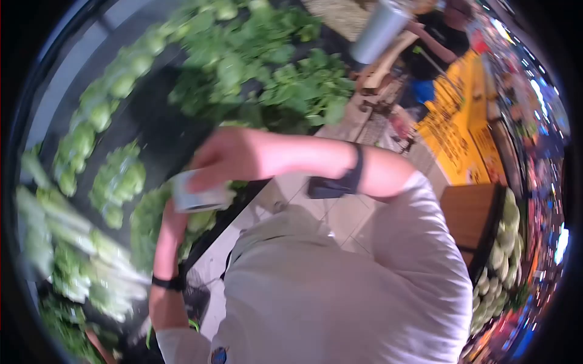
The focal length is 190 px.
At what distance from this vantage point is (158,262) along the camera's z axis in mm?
293

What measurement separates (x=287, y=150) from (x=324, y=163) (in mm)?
51

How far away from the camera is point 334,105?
29.26 inches

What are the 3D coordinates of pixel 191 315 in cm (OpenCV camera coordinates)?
(-70.6, 89.1, 95.1)

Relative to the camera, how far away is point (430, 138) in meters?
1.375

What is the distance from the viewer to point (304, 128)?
2.423ft

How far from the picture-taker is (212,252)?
4.784 ft

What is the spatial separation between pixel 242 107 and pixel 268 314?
0.609m

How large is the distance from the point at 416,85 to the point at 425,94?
0.087 metres

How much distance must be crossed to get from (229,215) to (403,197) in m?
0.635

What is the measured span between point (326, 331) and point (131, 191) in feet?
2.251

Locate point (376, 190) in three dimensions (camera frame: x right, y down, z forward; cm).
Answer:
(12.6, 0.2, 26.1)

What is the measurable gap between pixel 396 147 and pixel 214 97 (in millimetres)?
1257

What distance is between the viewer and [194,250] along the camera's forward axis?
681mm

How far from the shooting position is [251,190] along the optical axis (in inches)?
30.66

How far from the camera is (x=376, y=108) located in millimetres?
1214

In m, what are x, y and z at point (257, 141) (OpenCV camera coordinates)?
(-0.036, -0.050, 0.190)

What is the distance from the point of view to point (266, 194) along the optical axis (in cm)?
144.7

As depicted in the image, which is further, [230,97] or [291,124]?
[291,124]
